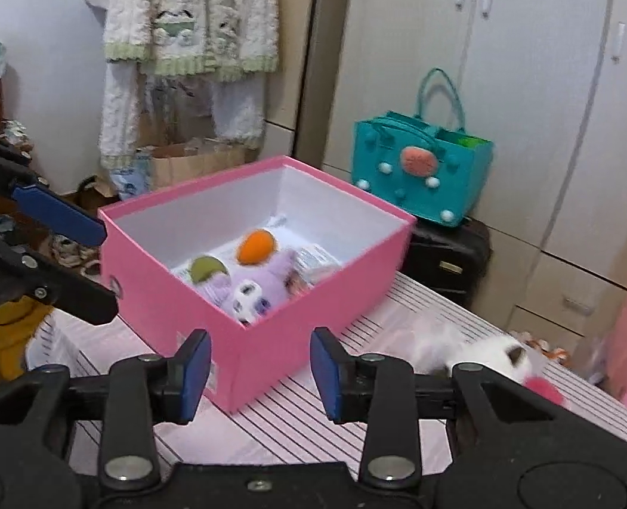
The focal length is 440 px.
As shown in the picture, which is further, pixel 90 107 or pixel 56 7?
pixel 90 107

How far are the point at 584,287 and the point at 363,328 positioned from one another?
929mm

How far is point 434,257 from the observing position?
1.053 metres

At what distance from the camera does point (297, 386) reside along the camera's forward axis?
414 millimetres

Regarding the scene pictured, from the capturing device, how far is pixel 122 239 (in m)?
0.374

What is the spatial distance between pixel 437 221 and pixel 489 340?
66.4 centimetres

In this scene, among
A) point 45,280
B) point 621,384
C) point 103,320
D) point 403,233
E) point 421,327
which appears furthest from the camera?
point 621,384

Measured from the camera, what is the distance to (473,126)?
109.6cm

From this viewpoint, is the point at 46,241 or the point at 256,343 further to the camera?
the point at 46,241

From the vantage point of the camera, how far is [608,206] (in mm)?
981

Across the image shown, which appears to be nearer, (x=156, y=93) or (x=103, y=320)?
(x=103, y=320)

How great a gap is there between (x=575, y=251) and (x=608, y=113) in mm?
380

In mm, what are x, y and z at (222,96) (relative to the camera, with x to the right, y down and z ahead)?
(-302, -543, 1435)

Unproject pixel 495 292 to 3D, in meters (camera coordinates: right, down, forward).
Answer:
(0.542, 0.113, 1.244)

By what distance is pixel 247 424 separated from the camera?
364 mm

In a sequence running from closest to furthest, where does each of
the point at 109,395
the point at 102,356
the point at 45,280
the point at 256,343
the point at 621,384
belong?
1. the point at 109,395
2. the point at 45,280
3. the point at 256,343
4. the point at 102,356
5. the point at 621,384

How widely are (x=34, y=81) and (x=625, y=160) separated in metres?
1.936

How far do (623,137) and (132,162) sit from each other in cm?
139.1

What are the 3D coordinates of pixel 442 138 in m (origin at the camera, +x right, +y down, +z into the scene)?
(0.338, -0.293, 1.086)

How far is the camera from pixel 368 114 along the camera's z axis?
1.228 metres

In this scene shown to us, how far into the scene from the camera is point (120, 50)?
100.0cm

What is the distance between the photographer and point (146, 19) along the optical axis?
0.997m

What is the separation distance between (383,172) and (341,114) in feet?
0.985
